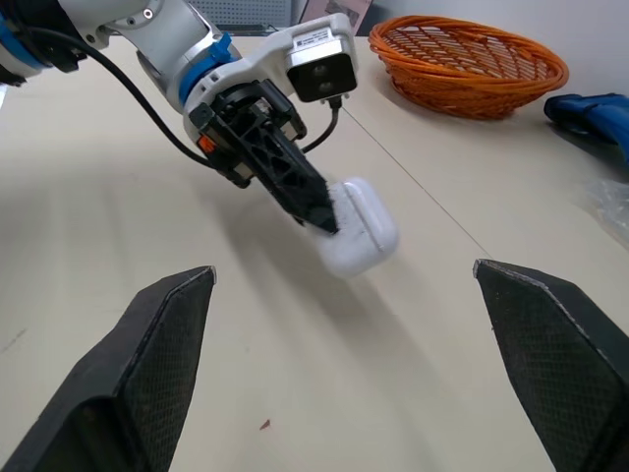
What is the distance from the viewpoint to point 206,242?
291 millimetres

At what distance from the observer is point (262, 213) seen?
12.67 inches

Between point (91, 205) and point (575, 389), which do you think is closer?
point (575, 389)

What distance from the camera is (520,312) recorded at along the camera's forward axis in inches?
3.24

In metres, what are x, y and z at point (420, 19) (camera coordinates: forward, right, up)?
(0.598, 0.162, 0.344)

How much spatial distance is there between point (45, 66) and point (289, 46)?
0.16m

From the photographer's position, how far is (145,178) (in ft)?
1.10

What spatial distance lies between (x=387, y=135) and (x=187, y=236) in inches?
10.74

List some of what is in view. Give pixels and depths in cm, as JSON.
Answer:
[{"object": "case", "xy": [358, 227], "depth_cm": 21.5}]

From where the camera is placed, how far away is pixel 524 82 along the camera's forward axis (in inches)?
17.48

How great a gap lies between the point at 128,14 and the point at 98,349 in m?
0.24

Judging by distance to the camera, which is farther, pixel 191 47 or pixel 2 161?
pixel 2 161

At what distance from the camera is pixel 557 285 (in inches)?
2.95

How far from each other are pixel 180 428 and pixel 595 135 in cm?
58.0

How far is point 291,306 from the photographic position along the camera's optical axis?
0.845 ft

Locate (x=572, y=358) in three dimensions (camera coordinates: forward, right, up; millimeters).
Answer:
(66, 45, -21)

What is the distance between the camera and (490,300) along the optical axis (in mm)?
96

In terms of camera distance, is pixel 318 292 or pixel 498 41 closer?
pixel 318 292
